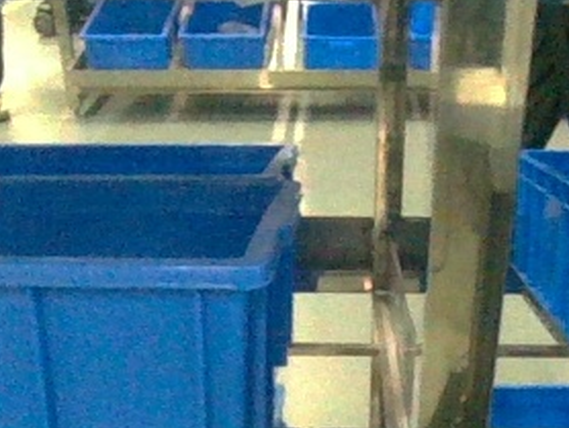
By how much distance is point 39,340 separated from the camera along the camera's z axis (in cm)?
51.5

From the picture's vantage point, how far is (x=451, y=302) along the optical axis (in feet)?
1.321

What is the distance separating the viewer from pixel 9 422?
21.04 inches

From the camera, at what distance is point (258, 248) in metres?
0.538

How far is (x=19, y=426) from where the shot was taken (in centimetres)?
53.5

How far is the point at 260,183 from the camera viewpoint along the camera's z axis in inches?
33.38

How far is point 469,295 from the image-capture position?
15.76 inches

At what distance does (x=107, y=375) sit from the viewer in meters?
0.522
